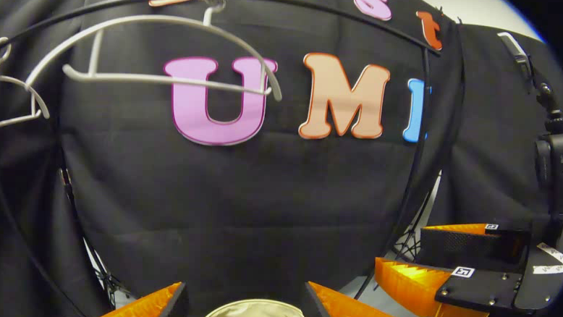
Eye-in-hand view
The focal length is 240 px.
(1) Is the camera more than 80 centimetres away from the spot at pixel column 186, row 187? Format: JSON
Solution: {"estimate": false}
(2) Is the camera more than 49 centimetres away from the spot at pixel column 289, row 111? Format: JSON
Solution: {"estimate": true}
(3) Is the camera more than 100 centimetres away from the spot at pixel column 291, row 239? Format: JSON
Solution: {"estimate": false}
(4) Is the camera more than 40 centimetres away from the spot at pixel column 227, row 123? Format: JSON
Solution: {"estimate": true}
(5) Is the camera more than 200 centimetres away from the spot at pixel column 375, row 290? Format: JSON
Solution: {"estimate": false}
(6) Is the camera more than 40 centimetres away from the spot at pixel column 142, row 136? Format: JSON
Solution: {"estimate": true}
